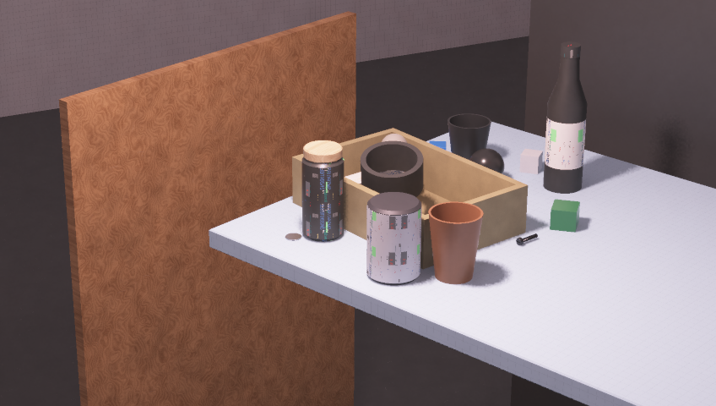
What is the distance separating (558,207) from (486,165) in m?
0.172

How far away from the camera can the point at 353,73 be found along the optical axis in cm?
295.8

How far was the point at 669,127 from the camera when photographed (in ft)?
8.806

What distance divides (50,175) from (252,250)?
9.309 ft

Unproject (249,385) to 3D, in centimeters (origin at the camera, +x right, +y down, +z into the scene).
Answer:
(-20.3, 34.1, 297.8)

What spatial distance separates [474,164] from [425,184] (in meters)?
0.121

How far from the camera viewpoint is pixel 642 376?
193.7cm

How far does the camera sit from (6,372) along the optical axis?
383.8cm

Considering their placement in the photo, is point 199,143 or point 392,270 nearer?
point 392,270

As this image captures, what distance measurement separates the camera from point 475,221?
83.83 inches

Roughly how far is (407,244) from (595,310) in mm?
265

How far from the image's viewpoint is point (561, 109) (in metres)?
2.412

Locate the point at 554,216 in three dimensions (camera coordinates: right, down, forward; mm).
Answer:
(287, 19, 2327)

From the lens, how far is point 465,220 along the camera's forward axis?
86.13 inches

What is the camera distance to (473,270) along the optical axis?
2177mm

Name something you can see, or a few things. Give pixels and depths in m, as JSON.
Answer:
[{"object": "cup", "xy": [454, 240], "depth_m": 2.133}, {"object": "block", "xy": [531, 161], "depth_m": 2.530}]

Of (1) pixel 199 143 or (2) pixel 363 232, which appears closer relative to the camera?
(2) pixel 363 232

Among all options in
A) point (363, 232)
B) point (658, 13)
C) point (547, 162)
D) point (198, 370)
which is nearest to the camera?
point (363, 232)
